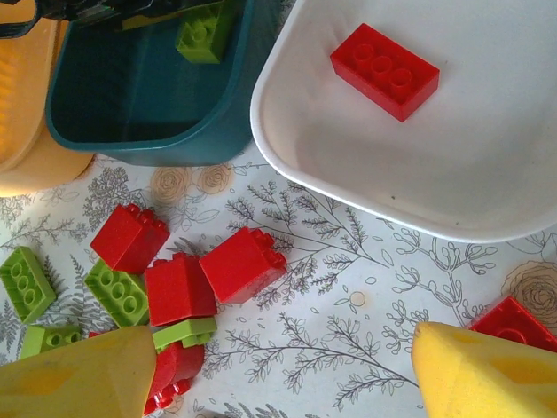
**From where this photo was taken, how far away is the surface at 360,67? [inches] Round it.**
Depth: 9 inches.

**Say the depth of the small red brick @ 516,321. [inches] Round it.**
6 inches, roughly.

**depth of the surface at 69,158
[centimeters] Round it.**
Estimated at 29 centimeters.

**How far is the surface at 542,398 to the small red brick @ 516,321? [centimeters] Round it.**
13 centimeters

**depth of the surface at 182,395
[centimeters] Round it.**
23 centimeters or so.

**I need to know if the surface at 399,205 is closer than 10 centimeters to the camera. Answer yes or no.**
no

